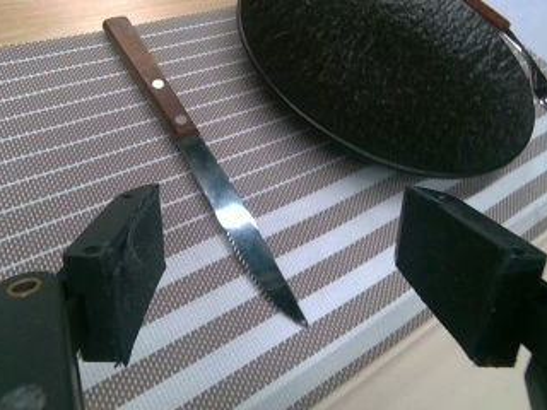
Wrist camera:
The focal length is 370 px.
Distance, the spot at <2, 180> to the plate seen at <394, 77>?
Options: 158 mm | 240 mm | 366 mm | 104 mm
240 mm

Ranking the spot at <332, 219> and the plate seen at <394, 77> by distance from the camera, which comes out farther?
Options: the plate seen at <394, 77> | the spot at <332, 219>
the plate seen at <394, 77>

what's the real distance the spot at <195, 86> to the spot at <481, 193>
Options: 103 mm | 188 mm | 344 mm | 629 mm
188 mm

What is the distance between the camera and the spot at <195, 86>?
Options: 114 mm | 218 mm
218 mm

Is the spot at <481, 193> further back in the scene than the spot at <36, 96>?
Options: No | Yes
Yes

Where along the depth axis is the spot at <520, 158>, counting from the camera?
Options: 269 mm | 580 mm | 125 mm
269 mm

